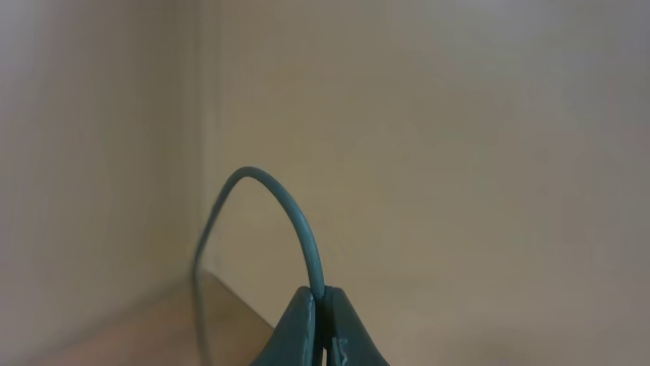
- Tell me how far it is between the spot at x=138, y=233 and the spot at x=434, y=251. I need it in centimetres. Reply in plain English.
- They're about 47.5 cm apart.
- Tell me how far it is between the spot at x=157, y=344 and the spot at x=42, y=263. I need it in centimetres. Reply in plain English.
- They're about 21.0 cm apart.
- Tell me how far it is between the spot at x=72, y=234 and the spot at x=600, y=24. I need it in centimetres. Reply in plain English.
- They're about 63.9 cm apart.
